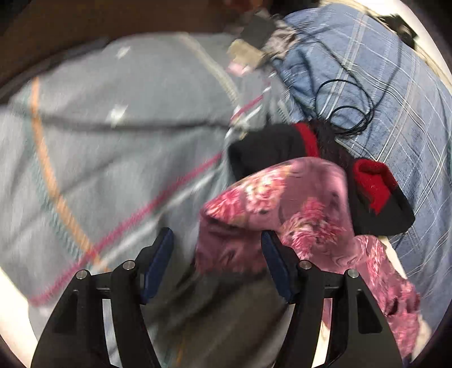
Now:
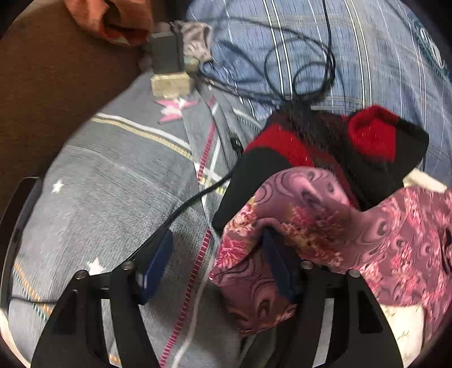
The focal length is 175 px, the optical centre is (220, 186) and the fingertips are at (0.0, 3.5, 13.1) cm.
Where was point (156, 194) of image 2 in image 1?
[201, 101]
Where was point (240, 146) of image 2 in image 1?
[270, 124]
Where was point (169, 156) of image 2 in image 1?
[220, 91]
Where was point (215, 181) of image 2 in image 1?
[244, 128]
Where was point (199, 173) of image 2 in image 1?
[236, 114]
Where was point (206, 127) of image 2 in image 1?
[255, 94]
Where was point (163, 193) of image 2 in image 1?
[206, 105]
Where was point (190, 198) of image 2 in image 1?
[221, 123]
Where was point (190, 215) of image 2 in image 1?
[214, 133]
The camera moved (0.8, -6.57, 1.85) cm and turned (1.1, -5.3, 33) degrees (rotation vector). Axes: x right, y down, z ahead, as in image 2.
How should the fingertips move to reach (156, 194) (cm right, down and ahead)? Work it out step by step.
In image 1: (201, 101)
Lens distortion: small
With the camera's turn undone = (201, 101) rotated by (-1.1, 5.3, -33) degrees = (175, 125)
Parallax in y = 125 - 194 = -69 px
Pixels from centre = 125 - 186 = -61 px
Depth = (focal length * move down - pixels from centre * move ahead) / parallax = (175 * (-6.57) - (-61) * 1.85) / (-69) = (-1149.75 - (-112.85)) / (-69) = -1036.9 / (-69) = 15.0 cm
Right of the camera ~ -5.8 cm
Down from the camera ~ 0.7 cm
Offset = (right, down, depth) - fingertips = (-5.8, 0.7, 15.0) - (0.0, 3.5, 13.1) = (-5.8, -2.8, 1.9) cm
Is that point where the fingertips would close? no
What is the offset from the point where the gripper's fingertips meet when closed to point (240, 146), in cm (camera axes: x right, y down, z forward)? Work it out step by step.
In image 1: (270, 124)
Lens distortion: too large to triangulate
Depth by eye ~ 19.3 cm
Right of the camera = (x - centre x) * depth / focal length = (240 - 220) * 19.3 / 175 = 2.2 cm
Down from the camera = (y - centre y) * depth / focal length = (146 - 186) * 19.3 / 175 = -4.4 cm
Offset = (right, down, depth) - fingertips = (2.2, -4.4, 19.3) - (0.0, 3.5, 13.1) = (2.2, -7.9, 6.2) cm
Is that point where the fingertips would close? no
